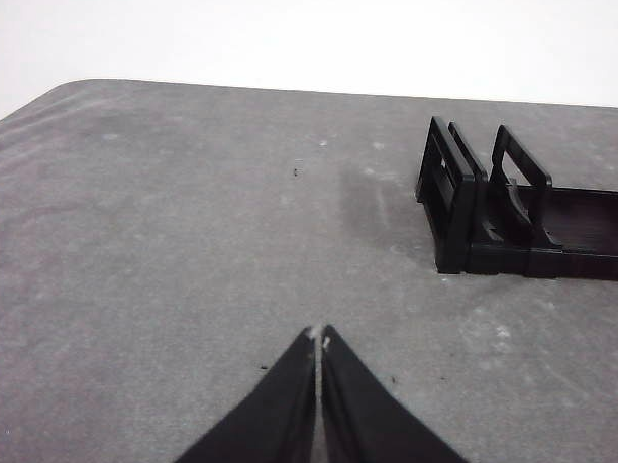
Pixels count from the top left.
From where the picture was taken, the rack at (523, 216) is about 14.0 in away.
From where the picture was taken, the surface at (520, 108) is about 26.5 in away.
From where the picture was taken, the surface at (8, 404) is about 9.2 in away.
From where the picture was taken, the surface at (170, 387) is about 9.6 in away.
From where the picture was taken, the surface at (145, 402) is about 9.3 in away.
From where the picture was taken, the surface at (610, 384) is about 10.1 in away.
